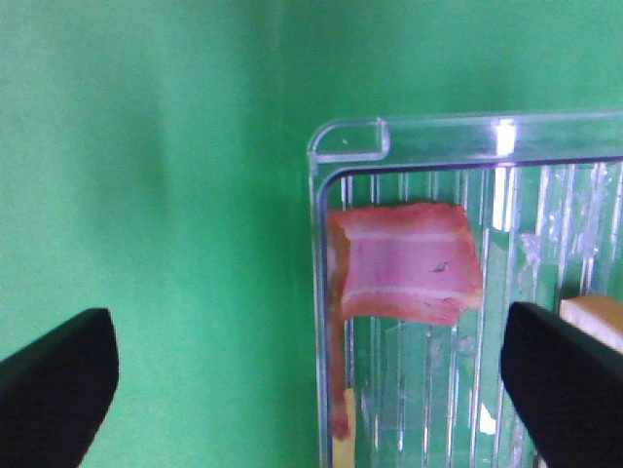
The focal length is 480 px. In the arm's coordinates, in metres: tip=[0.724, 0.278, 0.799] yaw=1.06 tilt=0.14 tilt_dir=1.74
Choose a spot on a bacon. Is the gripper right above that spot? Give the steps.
Bacon: at (403, 262)
Going straight down, the gripper lands at: (287, 247)
Gap right in the image ≈ 0.045 m
Gap up in the image ≈ -0.006 m
Image right, in the arm's axes = (cos(yaw), sin(yaw)) = (cos(1.06), sin(1.06)) = (0.489, 0.872)
Image up, in the arm's axes = (-sin(yaw), cos(yaw)) = (-0.872, 0.489)
Move = gap right × image right + gap up × image up = 0.045 × (0.489, 0.872) + (-0.006) × (-0.872, 0.489) = (0.027, 0.036) m
New position = tip + move = (0.724, 0.278) + (0.027, 0.036) = (0.751, 0.314) m
Distance to move = √(0.027² + 0.036²) = 0.045 m
Lined up (within 0.02 m)? 0.045 ≥ 0.02, so no
